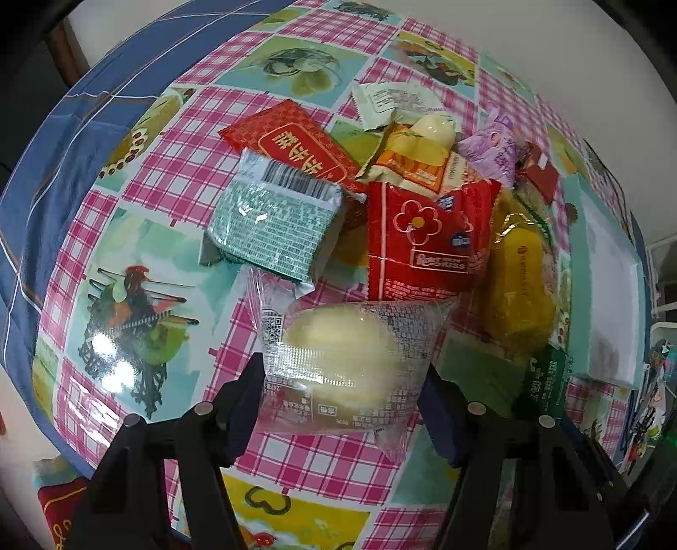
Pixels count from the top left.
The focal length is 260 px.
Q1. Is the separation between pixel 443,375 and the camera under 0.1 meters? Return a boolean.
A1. false

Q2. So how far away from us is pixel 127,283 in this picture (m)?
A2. 0.123 meters

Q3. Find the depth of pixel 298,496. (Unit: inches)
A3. 4.5 inches

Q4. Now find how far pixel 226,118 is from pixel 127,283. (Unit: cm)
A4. 13.7 centimeters

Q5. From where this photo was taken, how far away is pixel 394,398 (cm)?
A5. 9.2 centimeters

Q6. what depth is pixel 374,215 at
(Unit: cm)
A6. 11.4 centimeters

